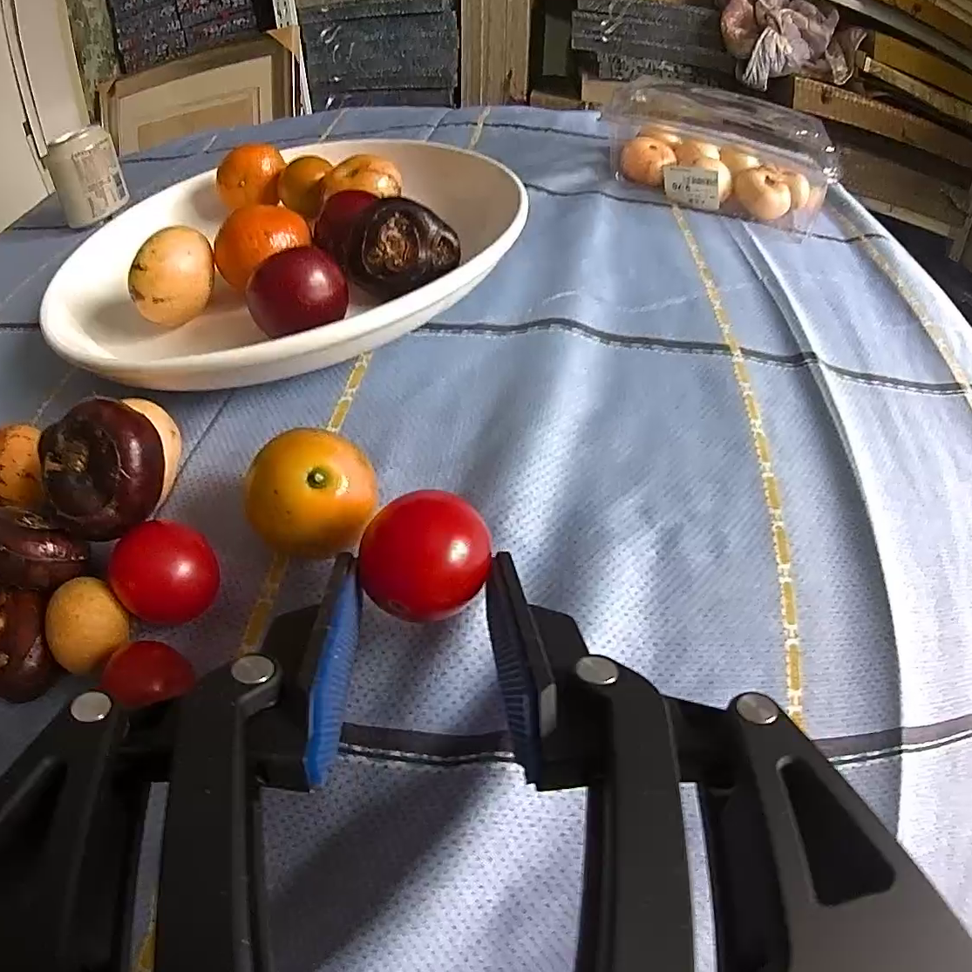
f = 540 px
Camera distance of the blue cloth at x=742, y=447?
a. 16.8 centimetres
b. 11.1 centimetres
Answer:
a
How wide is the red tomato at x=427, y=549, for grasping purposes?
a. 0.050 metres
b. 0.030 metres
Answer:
b
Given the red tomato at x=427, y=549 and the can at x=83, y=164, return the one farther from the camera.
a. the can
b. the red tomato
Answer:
a
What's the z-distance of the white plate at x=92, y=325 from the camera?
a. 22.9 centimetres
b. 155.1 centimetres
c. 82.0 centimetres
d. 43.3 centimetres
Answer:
a
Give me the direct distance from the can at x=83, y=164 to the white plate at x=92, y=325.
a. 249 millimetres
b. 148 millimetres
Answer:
a
